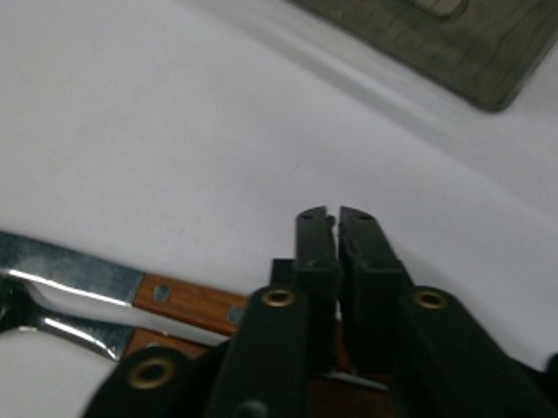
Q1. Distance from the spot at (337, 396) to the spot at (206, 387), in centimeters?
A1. 4 cm

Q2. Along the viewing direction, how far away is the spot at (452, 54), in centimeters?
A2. 16 cm

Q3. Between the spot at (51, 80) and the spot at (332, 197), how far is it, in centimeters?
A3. 15 cm

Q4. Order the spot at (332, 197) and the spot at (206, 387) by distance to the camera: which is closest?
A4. the spot at (206, 387)

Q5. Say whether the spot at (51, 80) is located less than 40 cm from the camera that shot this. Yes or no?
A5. yes

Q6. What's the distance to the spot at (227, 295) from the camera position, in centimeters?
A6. 11 cm

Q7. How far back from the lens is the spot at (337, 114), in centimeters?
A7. 17 cm

